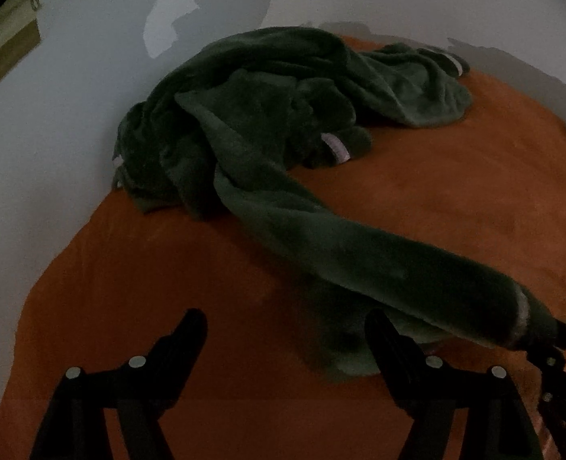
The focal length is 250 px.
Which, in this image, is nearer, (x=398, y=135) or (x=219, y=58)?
(x=219, y=58)

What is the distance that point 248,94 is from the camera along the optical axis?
234 millimetres

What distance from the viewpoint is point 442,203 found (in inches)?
8.95

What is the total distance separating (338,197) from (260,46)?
19.3cm

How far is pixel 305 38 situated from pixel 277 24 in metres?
0.47

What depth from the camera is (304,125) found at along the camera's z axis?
10.20 inches

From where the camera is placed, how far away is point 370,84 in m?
0.27

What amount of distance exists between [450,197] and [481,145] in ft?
0.50

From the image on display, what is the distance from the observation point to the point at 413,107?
304mm

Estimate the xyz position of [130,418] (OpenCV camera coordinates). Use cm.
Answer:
(-4.2, 5.1, 4.3)

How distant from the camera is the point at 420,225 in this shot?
0.22m

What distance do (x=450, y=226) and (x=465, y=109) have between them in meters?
0.30

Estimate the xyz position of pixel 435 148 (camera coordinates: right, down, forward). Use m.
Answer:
(0.205, -0.111, 0.278)

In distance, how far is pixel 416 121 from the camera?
301 millimetres

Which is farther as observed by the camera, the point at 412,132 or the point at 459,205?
the point at 412,132

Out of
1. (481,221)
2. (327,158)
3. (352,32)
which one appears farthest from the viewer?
(352,32)

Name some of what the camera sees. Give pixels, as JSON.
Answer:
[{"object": "sleeve", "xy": [328, 236]}]

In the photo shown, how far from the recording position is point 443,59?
0.39 metres
